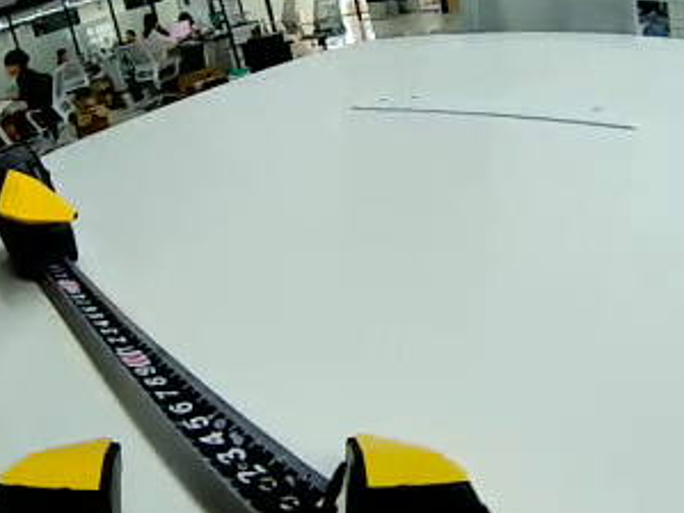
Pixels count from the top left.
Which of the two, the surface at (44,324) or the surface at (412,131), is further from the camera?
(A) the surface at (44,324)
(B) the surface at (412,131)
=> (B) the surface at (412,131)
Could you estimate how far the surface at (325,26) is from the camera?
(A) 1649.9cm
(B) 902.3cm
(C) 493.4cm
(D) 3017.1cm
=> (C) 493.4cm
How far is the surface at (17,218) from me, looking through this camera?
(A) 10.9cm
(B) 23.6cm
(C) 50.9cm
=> (B) 23.6cm
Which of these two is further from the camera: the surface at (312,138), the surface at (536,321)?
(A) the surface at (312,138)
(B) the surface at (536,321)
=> (A) the surface at (312,138)
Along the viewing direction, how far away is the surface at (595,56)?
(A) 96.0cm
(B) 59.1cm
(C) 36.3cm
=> (B) 59.1cm
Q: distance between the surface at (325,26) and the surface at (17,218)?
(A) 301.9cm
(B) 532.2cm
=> (B) 532.2cm
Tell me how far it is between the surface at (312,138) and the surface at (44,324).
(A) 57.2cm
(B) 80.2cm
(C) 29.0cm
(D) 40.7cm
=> (C) 29.0cm
